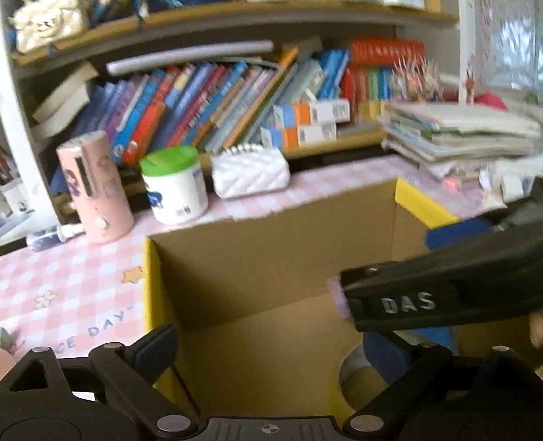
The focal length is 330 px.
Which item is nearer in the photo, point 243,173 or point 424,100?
point 243,173

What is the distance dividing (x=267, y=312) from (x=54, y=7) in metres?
0.557

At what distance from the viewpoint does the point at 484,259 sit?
0.086 m

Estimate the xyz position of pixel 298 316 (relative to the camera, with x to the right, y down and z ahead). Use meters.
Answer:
(0.028, 0.097, 0.324)

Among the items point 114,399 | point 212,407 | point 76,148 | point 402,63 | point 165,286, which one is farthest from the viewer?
point 402,63

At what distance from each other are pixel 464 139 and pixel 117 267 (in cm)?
58.9

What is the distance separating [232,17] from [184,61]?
0.407 feet

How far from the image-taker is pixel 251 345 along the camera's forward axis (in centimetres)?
29.7

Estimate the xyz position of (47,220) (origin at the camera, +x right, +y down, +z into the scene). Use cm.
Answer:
(-40.9, -0.9, 50.4)

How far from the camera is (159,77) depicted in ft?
1.818

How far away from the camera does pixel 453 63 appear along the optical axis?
669 mm

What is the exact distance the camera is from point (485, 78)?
3.406 feet

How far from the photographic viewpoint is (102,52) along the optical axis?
19.96 inches

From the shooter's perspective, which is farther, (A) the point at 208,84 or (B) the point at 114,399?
(A) the point at 208,84

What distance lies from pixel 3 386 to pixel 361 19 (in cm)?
79.2

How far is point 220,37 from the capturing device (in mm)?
591

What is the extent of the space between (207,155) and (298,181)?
188 mm

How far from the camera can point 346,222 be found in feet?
1.013

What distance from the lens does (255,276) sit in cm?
30.5

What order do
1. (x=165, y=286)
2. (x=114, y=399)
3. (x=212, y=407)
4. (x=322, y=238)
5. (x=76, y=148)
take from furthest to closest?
(x=76, y=148) > (x=322, y=238) > (x=165, y=286) > (x=212, y=407) > (x=114, y=399)

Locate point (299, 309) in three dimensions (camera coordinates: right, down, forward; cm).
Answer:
(2.9, 9.2, 33.2)

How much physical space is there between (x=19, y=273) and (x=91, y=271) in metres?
0.166

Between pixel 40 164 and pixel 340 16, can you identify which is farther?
pixel 340 16
